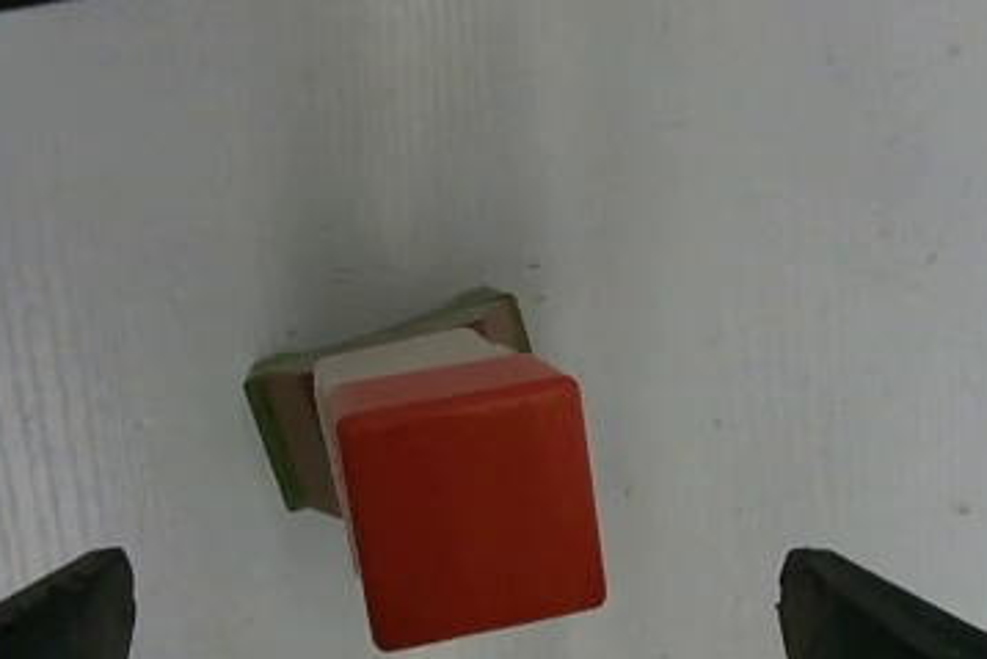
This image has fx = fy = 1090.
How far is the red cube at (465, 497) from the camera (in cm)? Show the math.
True size ≈ 3.0 cm
Opposite edges: (348, 520), (592, 473)
Apparent size = √((592 − 348)² + (520 − 473)²) = 248 px
Distance from the camera = focal length × true size ÷ apparent size = 1090 × 3.0 ÷ 248 = 13.2 cm
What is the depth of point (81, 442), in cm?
24.8
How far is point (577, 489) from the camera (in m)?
0.133
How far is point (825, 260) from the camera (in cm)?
26.6
